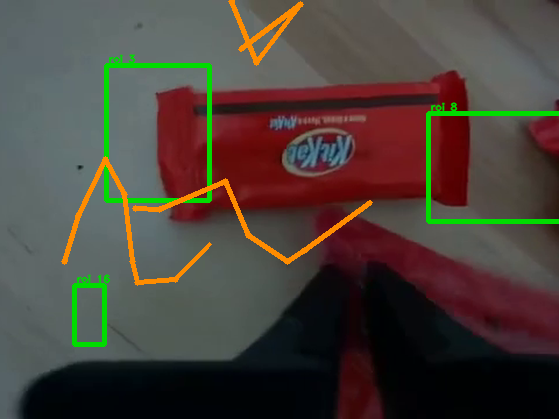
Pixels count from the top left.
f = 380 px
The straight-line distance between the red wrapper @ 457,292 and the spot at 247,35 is 9.2 centimeters.
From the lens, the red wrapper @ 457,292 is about 9.9 centimeters away.
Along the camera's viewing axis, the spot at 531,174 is 10.5 centimeters out.
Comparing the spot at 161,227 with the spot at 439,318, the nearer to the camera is the spot at 439,318.
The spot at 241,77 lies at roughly 10.8 centimeters from the camera.
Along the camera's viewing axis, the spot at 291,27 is 10.7 centimeters out.
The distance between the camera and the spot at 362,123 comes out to 9.4 centimeters.
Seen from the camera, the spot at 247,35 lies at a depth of 10.7 centimeters.
